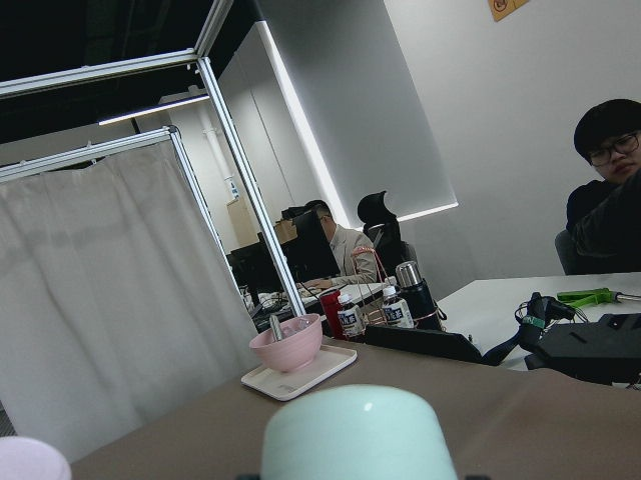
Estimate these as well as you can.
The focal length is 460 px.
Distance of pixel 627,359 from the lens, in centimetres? 62.7 centimetres
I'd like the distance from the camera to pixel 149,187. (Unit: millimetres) 2012 millimetres
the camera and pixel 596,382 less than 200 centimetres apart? yes
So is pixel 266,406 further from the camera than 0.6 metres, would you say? yes
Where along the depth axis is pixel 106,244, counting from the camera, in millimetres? 1889 millimetres
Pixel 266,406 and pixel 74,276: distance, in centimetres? 117.8 centimetres
